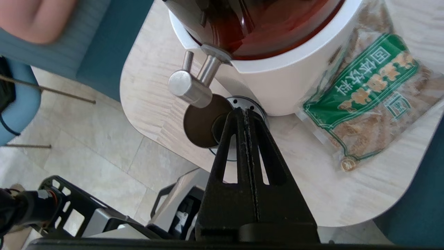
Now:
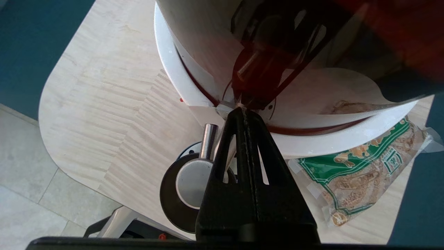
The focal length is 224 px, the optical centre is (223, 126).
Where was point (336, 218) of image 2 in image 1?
[346, 164]
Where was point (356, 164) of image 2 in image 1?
[358, 109]
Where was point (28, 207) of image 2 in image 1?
[121, 176]
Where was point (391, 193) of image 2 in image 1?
[411, 144]
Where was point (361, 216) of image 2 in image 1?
[377, 166]
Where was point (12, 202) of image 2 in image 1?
[111, 171]
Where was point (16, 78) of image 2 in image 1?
[109, 73]
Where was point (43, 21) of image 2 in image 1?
[125, 27]
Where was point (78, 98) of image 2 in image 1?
[143, 75]
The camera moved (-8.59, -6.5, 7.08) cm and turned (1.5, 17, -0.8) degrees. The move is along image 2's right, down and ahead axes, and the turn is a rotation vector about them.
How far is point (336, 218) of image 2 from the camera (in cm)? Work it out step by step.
Match in image 1: (346, 164)
Lens distortion: small
With the camera's turn undone = (346, 164) rotated by (-1.5, -17, 0.8) degrees = (270, 167)
Shift in x = 270 - 336 = -66 px
Pixels from centre = 270 - 223 = 47 px
Depth = (focal length * move right - pixels from centre * move ahead) / shift = (224 * (-8.59) - 47 * 7.08) / (-66) = (-1924.16 - 332.76) / (-66) = -2256.92 / (-66) = 34.2 cm
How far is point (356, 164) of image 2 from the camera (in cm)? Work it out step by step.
Match in image 1: (358, 109)
Lens distortion: small
With the camera's turn undone = (358, 109) rotated by (-1.5, -17, 0.8) degrees = (279, 118)
Shift in x = 279 - 356 = -77 px
Pixels from centre = 279 - 223 = 56 px
Depth = (focal length * move right - pixels from centre * move ahead) / shift = (224 * (-8.59) - 56 * 7.08) / (-77) = (-1924.16 - 396.48) / (-77) = -2320.64 / (-77) = 30.1 cm
